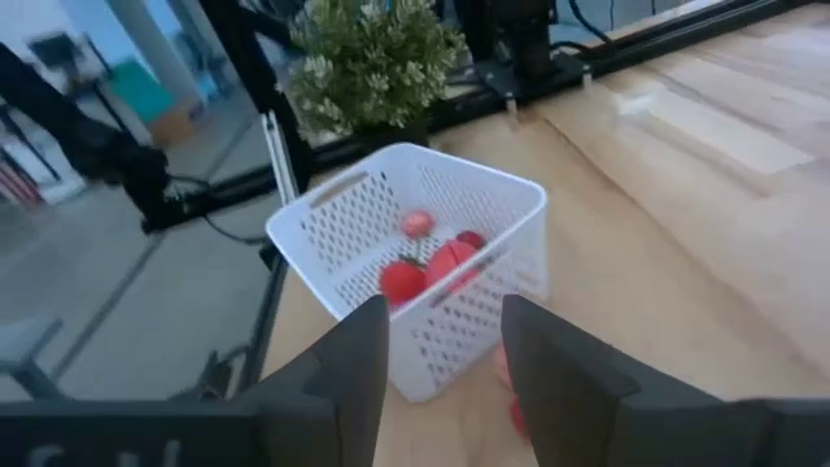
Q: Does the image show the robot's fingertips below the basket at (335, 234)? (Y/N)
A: Y
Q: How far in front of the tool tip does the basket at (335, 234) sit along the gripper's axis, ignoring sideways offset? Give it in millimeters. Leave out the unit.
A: 274
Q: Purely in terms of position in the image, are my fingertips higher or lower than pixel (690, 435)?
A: higher
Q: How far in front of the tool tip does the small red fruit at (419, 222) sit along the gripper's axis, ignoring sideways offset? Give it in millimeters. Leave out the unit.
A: 286
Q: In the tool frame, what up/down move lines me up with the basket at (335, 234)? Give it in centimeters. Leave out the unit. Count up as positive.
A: -8.2
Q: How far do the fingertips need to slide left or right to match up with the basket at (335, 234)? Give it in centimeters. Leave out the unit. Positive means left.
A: 8.3
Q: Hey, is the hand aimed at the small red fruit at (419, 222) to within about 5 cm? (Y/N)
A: N
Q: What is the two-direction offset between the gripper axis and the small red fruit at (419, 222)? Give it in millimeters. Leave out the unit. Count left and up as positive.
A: [4, -74]
